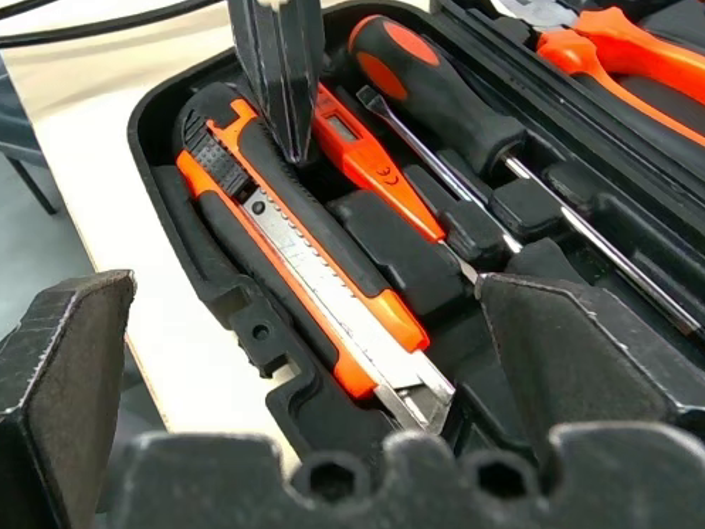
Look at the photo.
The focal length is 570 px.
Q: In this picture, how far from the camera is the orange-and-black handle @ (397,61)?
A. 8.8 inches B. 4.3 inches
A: A
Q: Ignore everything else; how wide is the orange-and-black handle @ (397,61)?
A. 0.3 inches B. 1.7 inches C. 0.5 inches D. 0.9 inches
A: D
